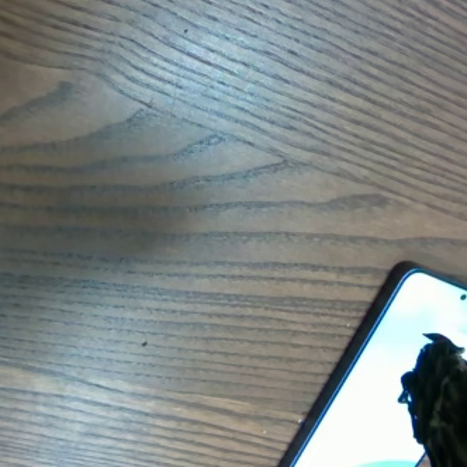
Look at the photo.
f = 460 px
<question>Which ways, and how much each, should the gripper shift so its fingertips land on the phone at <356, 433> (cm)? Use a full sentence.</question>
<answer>Along the gripper's own axes, the phone at <356, 433> is offset from the fingertips by 10.1 cm to the right, 13.8 cm down and 9.5 cm forward.</answer>
